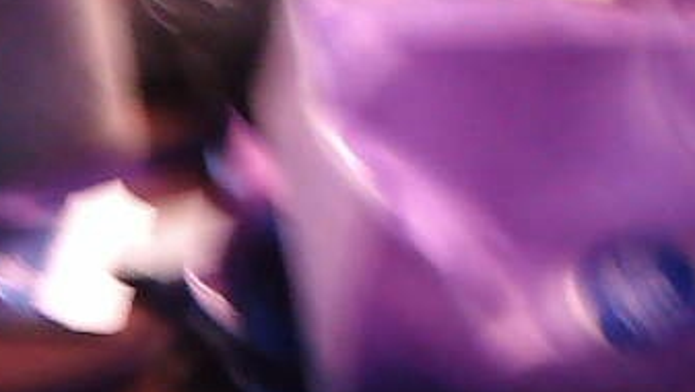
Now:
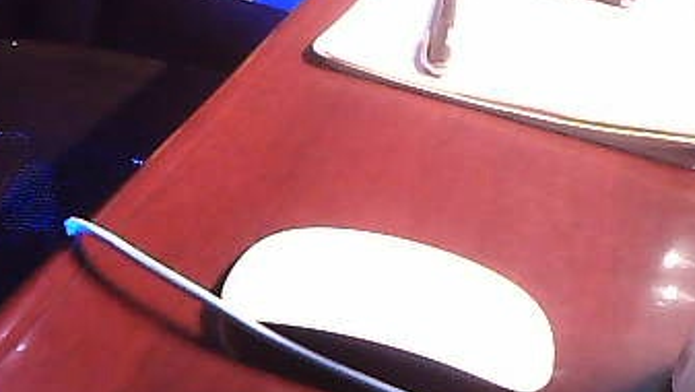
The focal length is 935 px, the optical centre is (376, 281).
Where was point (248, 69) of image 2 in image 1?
out of view
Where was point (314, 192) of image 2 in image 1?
out of view
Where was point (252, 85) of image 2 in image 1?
out of view
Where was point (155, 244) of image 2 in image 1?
out of view
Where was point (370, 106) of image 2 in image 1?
out of view
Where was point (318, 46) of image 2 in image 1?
out of view
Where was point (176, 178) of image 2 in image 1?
out of view
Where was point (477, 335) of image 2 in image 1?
out of view
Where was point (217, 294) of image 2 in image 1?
out of view
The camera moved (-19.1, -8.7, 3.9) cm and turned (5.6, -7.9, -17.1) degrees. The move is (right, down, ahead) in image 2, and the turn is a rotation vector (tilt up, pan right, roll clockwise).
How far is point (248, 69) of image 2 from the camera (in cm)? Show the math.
In image 1: out of view, so can't triangulate
Depth by eye ~ 47.2 cm
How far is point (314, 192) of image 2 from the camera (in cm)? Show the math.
In image 1: out of view, so can't triangulate
Depth by eye ~ 39.2 cm
